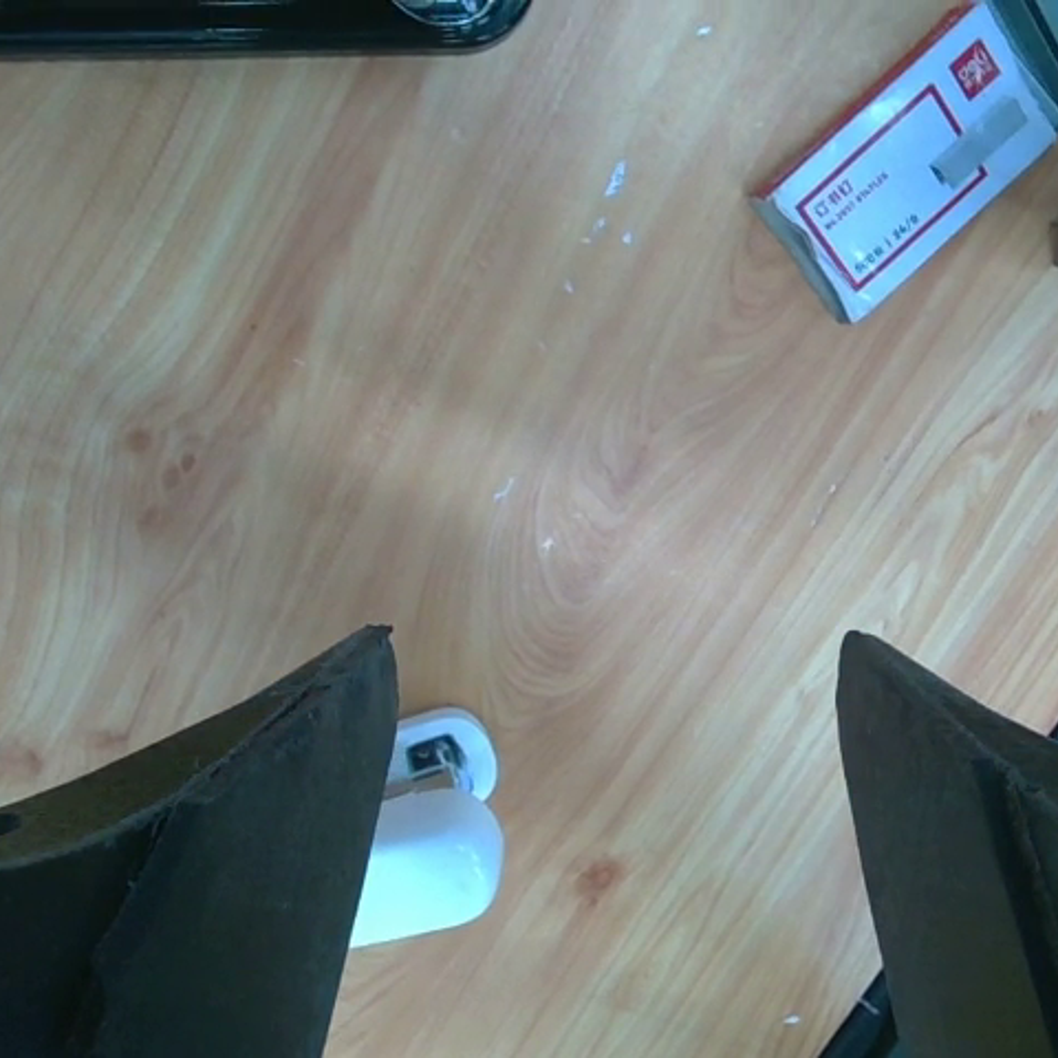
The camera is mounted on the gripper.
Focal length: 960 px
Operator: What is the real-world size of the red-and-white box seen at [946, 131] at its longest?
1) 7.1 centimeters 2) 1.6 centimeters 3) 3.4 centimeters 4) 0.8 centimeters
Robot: 1
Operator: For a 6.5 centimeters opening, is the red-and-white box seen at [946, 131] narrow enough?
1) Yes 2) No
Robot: 1
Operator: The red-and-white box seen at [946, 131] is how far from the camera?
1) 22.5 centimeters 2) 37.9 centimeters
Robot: 1
